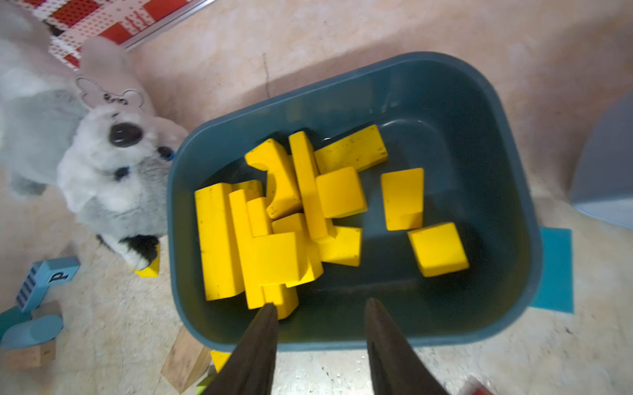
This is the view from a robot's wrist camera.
offset fingertips→the grey-and-white plush toy, gripper frame, all three axes left by 18.1 cm, up by 4.6 cm, forward by 10.6 cm
how far is the dark teal bin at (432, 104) in front of gripper along the direction its pointing 12.5 cm
Q: in the gripper's frame, how should the end effector translate to align with the dark teal bin? right by 8.8 cm, up by 6.9 cm
